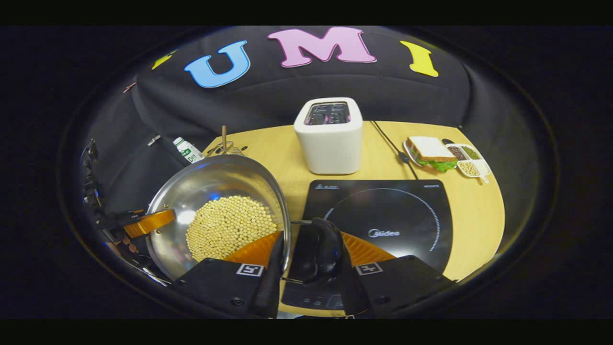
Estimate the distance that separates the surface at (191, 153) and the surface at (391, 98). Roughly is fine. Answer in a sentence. The actual distance between the surface at (191, 153) and the surface at (391, 98) is close to 81 centimetres.
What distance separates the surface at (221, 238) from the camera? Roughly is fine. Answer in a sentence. The camera sees the surface at (221, 238) at a depth of 18 centimetres.
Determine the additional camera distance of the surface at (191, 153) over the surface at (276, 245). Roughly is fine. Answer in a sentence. Measured from the camera, the surface at (191, 153) sits behind the surface at (276, 245) by 27 centimetres.
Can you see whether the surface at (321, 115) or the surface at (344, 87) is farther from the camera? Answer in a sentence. Ranking the surface at (321, 115) and the surface at (344, 87) by depth, the farther comes out as the surface at (344, 87).
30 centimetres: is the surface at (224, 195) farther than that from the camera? no
